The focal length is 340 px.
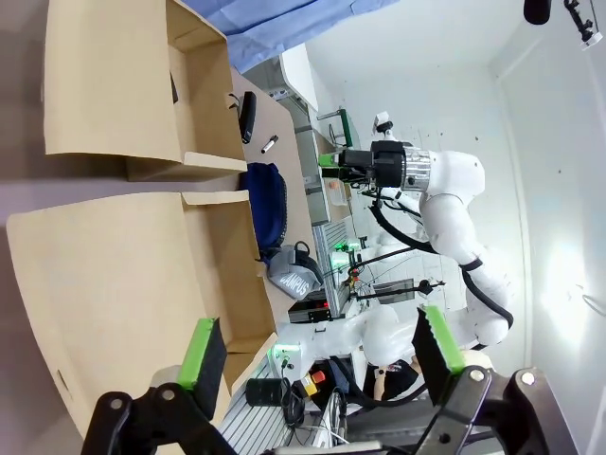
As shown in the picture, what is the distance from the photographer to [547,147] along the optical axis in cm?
231.1

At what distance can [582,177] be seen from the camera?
1.88 meters

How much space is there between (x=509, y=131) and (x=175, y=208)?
3.61m

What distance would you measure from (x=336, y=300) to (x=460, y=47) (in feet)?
8.64

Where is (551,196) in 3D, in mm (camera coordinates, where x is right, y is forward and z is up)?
(2141, 2405, 309)

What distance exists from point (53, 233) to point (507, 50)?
3569 millimetres

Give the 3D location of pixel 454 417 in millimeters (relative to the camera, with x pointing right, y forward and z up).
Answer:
(39, 74, -48)

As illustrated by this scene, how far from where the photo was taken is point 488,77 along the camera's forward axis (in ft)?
9.96

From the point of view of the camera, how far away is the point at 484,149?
315.1 centimetres

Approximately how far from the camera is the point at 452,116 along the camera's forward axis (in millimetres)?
3239

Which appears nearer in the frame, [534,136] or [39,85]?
[39,85]

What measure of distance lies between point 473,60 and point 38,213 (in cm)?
380.8

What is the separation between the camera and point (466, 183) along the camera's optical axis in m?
0.62

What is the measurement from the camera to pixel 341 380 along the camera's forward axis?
1.28 m

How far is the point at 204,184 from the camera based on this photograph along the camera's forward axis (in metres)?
0.56

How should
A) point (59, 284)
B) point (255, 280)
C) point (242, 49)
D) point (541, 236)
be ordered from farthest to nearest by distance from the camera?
point (541, 236) → point (242, 49) → point (255, 280) → point (59, 284)

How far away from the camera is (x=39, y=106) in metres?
0.25

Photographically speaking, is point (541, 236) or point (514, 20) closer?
point (514, 20)

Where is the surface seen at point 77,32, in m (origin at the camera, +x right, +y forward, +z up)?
(-0.188, 0.206, 0.166)

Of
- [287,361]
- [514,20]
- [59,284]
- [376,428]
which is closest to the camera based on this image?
[59,284]

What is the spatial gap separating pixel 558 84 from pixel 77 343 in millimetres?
2941

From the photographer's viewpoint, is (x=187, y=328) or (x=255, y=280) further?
(x=255, y=280)

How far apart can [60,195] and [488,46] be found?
357.0 centimetres
